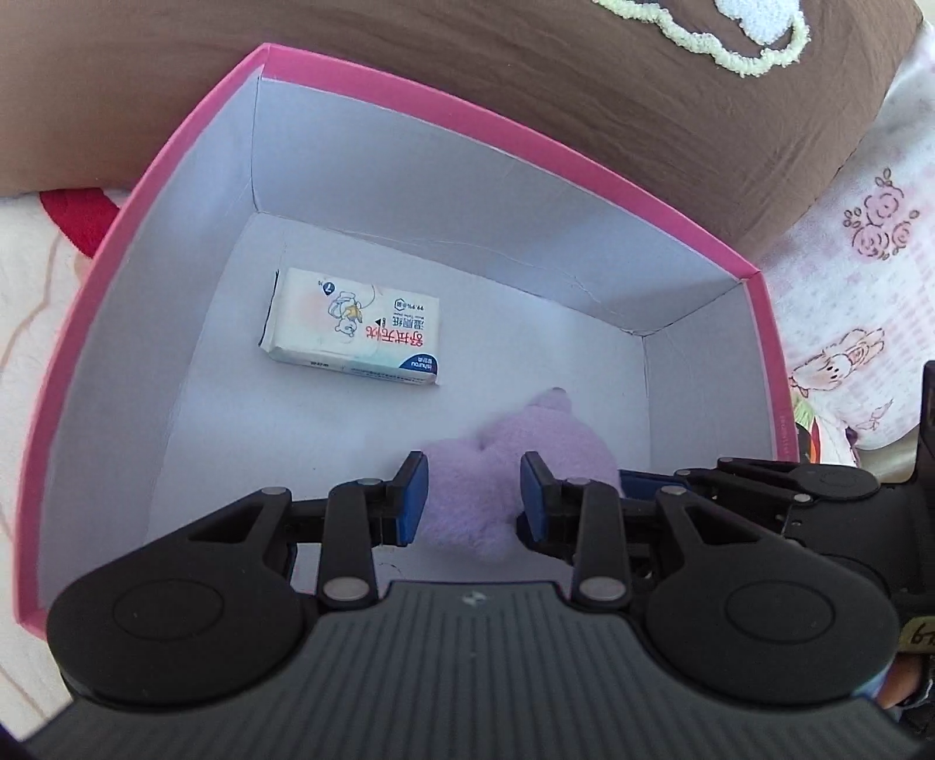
Seen from the camera, the pink box at (175, 145) lies at a depth of 9.6 cm.
The real width of the white tissue pack at (355, 335) is roughly 4.3 cm.
A straight line from the pink box at (175, 145) to the brown cushion at (525, 76) would be 13.8 cm long.
The real-world length of the white tissue pack at (355, 335) comes to approximately 8.1 cm.
